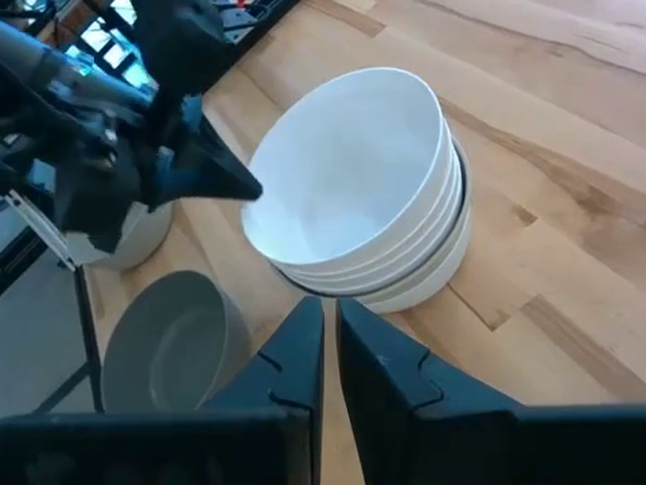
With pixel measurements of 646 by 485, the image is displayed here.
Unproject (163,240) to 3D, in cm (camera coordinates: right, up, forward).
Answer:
(-21.2, 0.3, 56.8)

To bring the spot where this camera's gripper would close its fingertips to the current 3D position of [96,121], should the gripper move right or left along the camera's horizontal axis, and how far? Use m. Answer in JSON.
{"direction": "left", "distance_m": 0.133}

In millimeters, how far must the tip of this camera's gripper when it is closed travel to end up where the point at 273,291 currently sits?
340

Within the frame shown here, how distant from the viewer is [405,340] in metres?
0.082

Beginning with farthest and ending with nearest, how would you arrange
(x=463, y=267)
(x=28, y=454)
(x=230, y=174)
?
(x=463, y=267)
(x=230, y=174)
(x=28, y=454)

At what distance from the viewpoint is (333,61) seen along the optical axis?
57.2 cm

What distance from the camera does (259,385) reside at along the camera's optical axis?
2.47 inches

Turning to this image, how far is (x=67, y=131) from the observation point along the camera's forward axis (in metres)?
0.229

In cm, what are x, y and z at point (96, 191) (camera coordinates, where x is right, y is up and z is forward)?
(-12.9, 2.9, 24.0)

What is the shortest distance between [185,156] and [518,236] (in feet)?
0.854

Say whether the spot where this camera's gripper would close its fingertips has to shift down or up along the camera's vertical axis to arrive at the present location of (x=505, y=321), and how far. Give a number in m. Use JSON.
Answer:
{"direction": "down", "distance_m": 0.039}

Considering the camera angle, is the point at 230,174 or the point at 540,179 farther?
the point at 540,179

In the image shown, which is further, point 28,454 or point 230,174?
point 230,174

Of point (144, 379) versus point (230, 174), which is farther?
point (144, 379)

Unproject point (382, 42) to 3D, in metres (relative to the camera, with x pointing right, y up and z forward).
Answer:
(0.072, 0.245, 0.539)

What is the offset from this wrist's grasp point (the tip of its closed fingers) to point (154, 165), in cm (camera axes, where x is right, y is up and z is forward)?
(-11.5, 6.9, 17.2)

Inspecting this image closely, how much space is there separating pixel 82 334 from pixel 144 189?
38.8 centimetres

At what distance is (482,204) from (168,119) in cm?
26.1

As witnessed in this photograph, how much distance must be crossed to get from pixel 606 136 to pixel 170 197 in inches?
13.33

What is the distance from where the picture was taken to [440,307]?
1.169 ft

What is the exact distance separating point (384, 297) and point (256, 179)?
12.6 centimetres

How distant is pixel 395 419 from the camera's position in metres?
0.070

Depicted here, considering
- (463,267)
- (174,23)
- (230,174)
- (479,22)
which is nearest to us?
(174,23)

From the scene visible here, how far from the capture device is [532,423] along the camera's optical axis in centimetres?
3.9

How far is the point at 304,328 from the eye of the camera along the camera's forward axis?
85 mm

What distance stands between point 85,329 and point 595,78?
0.637m

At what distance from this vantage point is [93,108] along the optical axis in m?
0.243
